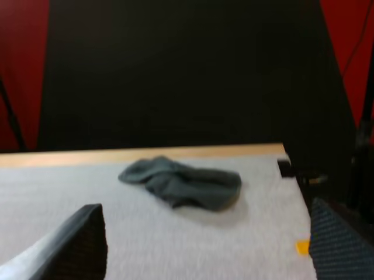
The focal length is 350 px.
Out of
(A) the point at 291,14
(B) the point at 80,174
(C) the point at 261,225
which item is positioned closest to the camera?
(C) the point at 261,225

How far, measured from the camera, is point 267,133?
1282mm

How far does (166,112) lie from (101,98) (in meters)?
0.238

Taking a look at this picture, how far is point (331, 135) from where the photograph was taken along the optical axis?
4.210 ft

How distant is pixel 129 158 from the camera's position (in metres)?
0.824

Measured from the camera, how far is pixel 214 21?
3.855 ft

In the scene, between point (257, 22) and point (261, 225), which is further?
point (257, 22)

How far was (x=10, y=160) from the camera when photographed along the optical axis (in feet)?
2.837

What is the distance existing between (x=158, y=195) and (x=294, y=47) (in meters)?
0.814

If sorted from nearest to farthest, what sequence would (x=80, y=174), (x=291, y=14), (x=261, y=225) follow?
(x=261, y=225) → (x=80, y=174) → (x=291, y=14)

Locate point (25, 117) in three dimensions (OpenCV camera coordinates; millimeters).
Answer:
(-654, -112, 1415)

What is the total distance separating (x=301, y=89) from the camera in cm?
123.9

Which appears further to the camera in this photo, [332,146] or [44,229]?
[332,146]

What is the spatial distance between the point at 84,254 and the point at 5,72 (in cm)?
143.4

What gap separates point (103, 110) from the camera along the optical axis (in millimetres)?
1294

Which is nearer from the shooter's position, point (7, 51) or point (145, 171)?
point (145, 171)

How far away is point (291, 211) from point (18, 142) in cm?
122.8

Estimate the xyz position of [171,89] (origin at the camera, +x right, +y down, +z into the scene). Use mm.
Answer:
(-71, -195, 1252)

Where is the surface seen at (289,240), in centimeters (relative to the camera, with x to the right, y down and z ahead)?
(14.8, 14.4, 54.2)

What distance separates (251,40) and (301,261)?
2.809 ft

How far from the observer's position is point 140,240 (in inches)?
22.05

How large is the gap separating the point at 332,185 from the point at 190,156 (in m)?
0.608

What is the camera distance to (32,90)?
1.352 meters
